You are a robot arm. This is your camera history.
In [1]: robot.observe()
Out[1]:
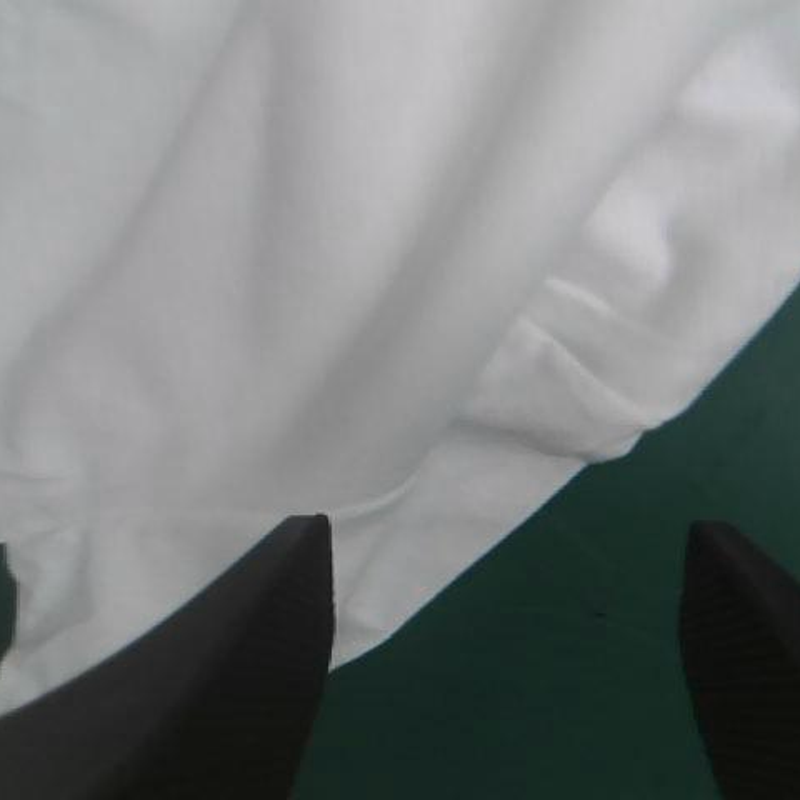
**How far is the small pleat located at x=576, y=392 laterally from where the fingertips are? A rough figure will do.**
right 14 mm

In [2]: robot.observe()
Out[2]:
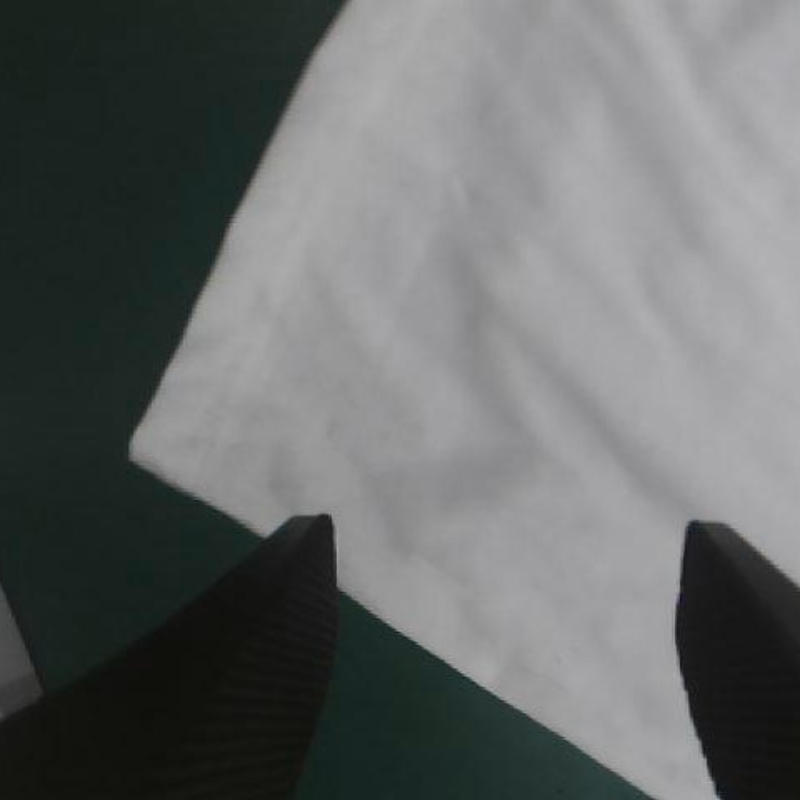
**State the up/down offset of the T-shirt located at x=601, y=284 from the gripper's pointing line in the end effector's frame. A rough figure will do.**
up 13 mm

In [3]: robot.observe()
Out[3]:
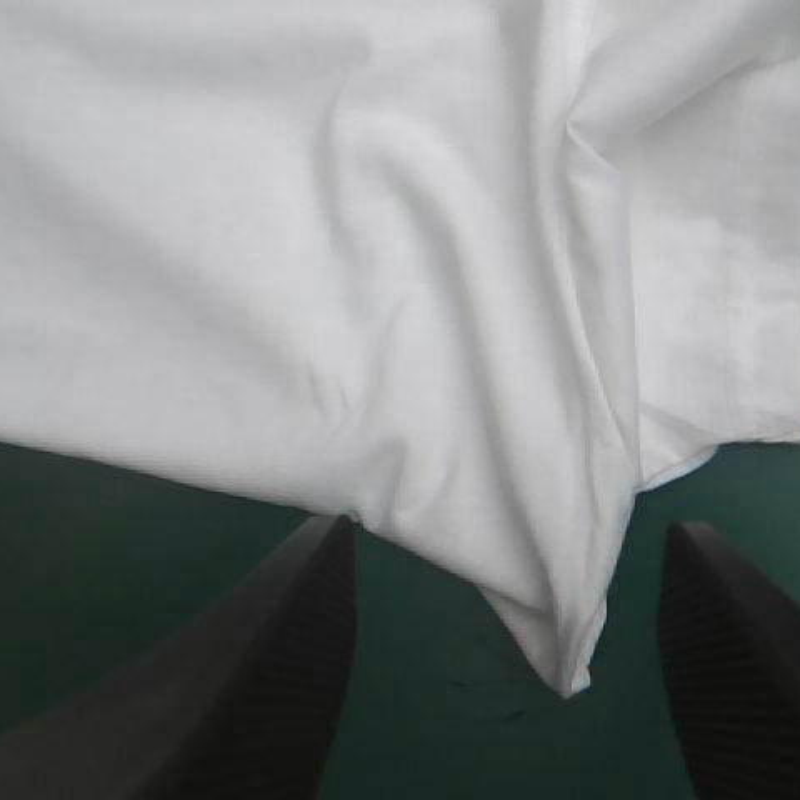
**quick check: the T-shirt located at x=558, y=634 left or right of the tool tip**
right

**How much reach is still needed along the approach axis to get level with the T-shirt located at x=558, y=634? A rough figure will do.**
90 mm

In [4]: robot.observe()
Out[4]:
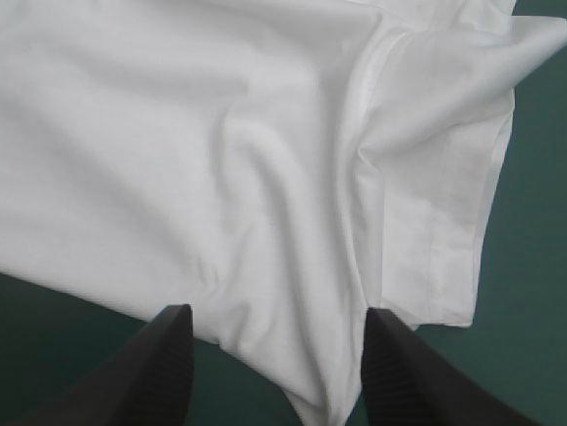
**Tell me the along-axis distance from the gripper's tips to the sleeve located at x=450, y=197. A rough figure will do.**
158 mm

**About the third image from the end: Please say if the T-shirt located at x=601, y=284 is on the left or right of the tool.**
right

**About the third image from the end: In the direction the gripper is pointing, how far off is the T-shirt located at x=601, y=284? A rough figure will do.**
117 mm

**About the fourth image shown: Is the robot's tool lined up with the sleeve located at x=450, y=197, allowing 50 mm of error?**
no

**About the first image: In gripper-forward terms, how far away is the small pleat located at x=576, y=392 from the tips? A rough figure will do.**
44 mm

